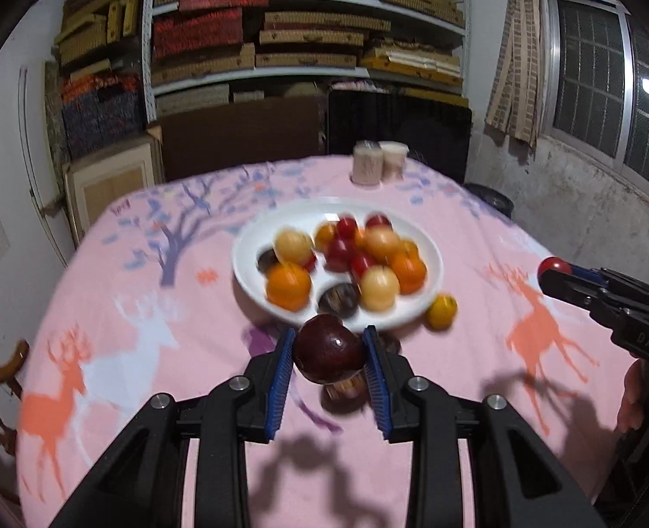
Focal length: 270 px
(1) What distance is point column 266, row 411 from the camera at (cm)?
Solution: 7 centimetres.
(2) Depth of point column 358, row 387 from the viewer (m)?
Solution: 0.20 metres.
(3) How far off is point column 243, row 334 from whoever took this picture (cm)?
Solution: 25 centimetres.
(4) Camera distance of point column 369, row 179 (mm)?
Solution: 545 millimetres.
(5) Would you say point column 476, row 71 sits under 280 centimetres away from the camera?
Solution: Yes.
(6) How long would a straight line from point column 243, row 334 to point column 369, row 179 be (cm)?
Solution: 43 centimetres.
